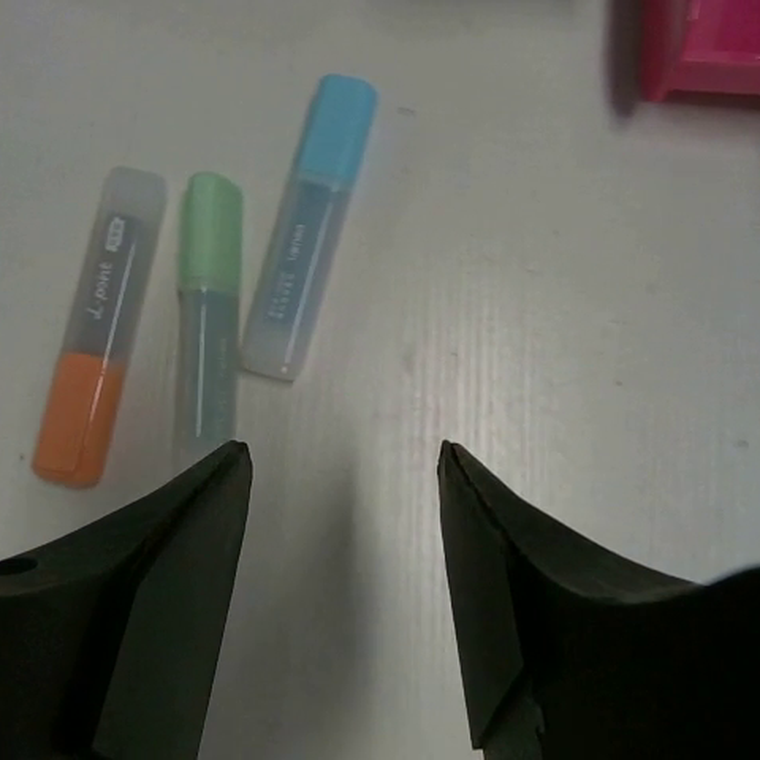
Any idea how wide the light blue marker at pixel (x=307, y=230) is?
2.5 centimeters
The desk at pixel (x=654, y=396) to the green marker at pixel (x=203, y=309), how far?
17.5 centimeters
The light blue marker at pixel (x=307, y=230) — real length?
11.9 centimeters
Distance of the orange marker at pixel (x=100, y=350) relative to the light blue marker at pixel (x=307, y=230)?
8.7 centimeters
